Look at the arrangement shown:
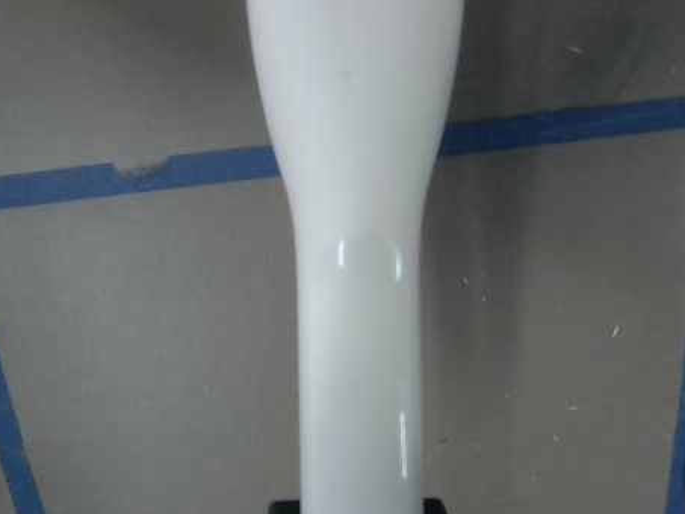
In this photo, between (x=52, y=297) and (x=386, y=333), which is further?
(x=52, y=297)

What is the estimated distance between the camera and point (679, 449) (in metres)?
0.268

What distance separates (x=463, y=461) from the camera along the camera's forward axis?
0.259 m

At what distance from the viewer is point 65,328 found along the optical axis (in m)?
0.223

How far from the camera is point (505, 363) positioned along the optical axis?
0.810 feet

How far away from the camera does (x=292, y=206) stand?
0.129 m

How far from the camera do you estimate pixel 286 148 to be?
12.6 cm

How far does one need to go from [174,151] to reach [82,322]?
0.211ft

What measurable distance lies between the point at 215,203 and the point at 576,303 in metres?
0.125

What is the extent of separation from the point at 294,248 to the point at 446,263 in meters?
0.050

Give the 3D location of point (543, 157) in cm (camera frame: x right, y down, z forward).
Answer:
(6.2, -3.1, 22.4)

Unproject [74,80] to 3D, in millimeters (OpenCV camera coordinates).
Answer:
(-76, -50, 198)

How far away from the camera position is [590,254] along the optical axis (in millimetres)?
237

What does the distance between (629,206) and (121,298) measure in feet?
0.545

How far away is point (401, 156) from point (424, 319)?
0.123m

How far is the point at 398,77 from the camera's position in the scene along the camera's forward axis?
12.0 cm

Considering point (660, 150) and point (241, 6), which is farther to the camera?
point (660, 150)

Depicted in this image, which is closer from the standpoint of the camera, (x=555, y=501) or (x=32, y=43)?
(x=32, y=43)

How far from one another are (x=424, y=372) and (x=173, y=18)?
5.47 inches

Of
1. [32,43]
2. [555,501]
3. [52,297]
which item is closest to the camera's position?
[32,43]

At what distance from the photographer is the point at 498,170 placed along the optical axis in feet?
0.732

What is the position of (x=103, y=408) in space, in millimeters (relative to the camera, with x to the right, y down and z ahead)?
(-82, 52, 234)

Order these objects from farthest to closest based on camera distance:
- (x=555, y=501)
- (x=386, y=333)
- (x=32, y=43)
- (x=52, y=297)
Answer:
(x=555, y=501) > (x=52, y=297) > (x=32, y=43) > (x=386, y=333)
